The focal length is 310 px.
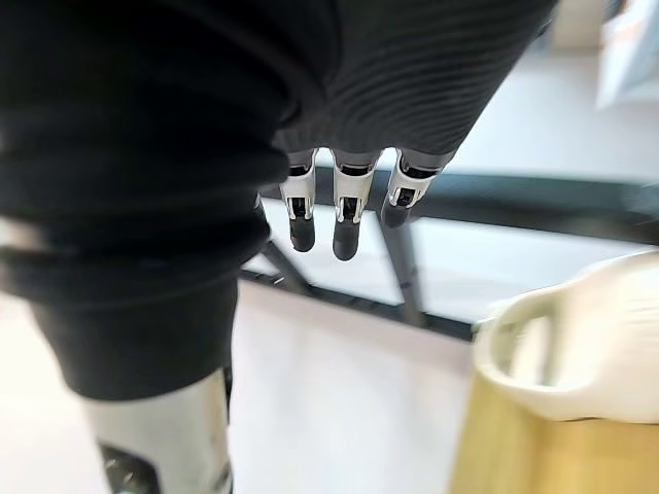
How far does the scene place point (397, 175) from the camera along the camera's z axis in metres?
0.13

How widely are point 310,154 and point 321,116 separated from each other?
42 millimetres

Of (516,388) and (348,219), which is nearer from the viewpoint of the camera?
(348,219)

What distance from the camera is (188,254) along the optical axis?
0.168 ft

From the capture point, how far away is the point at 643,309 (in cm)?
18.8

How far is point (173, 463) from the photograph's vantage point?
6.9cm

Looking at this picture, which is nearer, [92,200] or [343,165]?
[92,200]

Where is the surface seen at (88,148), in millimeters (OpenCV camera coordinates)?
(-30, -14, 39)

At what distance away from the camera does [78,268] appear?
0.149ft

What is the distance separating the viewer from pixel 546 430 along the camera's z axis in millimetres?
215

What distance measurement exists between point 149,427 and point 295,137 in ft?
0.24

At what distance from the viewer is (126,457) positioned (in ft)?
0.21

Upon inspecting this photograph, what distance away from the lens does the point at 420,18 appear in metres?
0.05

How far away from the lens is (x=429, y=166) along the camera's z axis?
4.04 inches

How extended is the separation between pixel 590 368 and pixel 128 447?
0.27m

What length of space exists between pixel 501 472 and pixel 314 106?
0.37 m

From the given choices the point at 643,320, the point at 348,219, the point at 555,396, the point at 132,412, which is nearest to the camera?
the point at 132,412

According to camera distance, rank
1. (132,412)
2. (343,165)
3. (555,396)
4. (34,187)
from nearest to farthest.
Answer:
(34,187)
(132,412)
(343,165)
(555,396)

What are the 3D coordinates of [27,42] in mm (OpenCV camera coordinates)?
(-32, -23, 32)

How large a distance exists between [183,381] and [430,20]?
0.08 metres

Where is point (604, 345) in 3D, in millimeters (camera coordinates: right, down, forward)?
(194, 59, 212)

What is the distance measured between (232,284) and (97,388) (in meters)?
0.03
